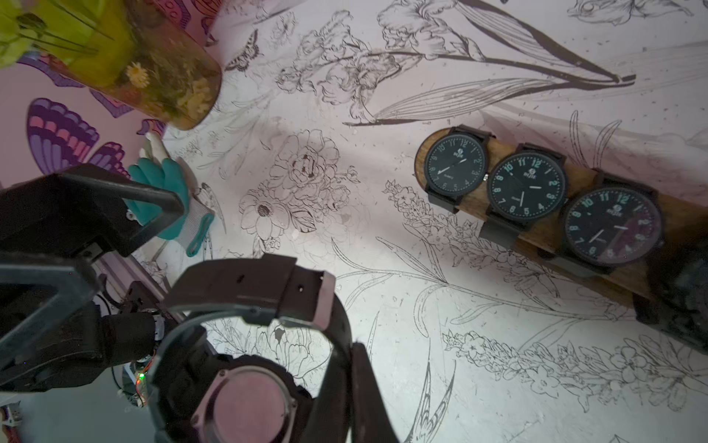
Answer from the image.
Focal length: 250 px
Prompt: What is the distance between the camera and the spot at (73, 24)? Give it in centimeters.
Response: 30.4 centimeters

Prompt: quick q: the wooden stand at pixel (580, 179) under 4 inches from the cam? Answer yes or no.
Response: no

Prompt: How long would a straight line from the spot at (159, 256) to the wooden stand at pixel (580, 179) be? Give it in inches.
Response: 21.4 inches

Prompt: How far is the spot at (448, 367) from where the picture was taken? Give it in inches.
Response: 8.9 inches

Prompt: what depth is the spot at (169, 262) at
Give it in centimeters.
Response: 41.5 centimeters

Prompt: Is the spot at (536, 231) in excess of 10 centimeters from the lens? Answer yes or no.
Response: yes

